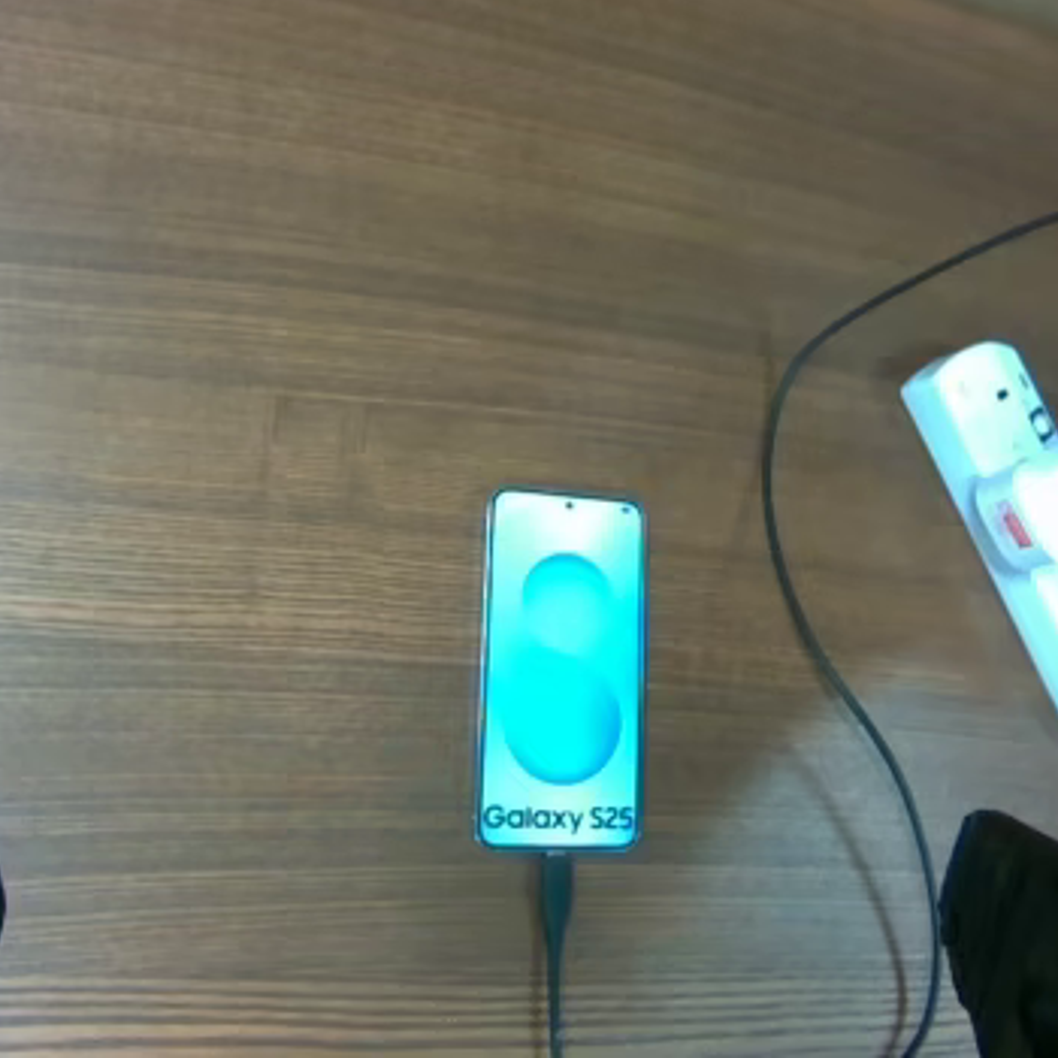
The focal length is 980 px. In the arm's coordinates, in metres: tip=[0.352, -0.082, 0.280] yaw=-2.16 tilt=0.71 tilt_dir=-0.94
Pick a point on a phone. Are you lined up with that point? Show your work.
Phone: at (560, 672)
Where the gripper would land if lowered straight down: (254, 751)
Offset right in the image ≈ 0.123 m
Offset up in the image ≈ 0.033 m
Image right, in the arm's axes = (cos(yaw), sin(yaw)) = (cos(-2.16), sin(-2.16)) = (-0.556, -0.831)
Image up, in the arm's axes = (-sin(yaw), cos(yaw)) = (0.831, -0.556)
Move = offset right × image right + offset up × image up = 0.123 × (-0.556, -0.831) + 0.033 × (0.831, -0.556) = (-0.041, -0.121) m
Goal = tip + move = (0.352, -0.082) + (-0.041, -0.121) = (0.311, -0.203) m
Distance to move = √((-0.041)² + (-0.121)²) = 0.128 m
Lined up (within 0.02 m)? 0.128 ≥ 0.02, so no
